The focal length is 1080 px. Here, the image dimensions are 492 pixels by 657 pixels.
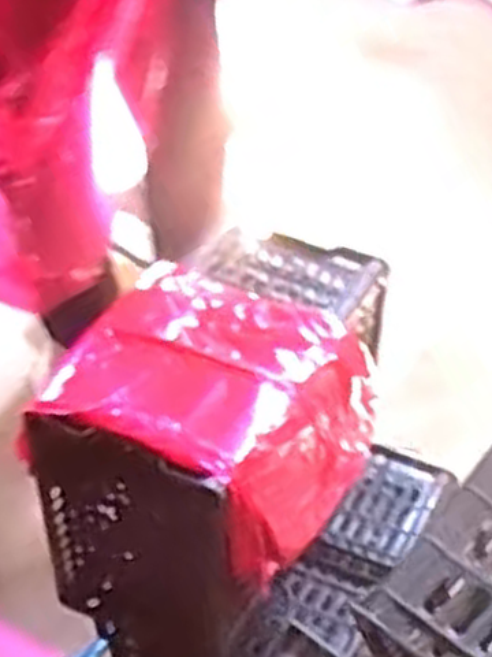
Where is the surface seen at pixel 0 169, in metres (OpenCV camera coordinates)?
(-0.311, -0.201, 1.460)

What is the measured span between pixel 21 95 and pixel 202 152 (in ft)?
1.713

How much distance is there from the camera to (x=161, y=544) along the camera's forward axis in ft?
4.457

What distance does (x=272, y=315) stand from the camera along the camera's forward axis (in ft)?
4.029

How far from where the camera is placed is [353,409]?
125.2 centimetres

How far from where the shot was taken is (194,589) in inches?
56.35

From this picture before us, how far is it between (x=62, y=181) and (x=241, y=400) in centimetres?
49.4

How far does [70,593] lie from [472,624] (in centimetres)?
77.0

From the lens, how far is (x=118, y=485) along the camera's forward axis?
128.1cm

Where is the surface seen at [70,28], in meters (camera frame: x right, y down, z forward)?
(-0.199, -0.345, 1.320)

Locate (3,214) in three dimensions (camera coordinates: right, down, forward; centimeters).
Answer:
(-31.6, -14.7, 149.0)

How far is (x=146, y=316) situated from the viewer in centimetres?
125.5

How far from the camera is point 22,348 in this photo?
2.089m

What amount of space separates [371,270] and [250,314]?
0.211m

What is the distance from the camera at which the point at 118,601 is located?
1.405 m

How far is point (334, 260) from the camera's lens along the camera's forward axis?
139.4 centimetres
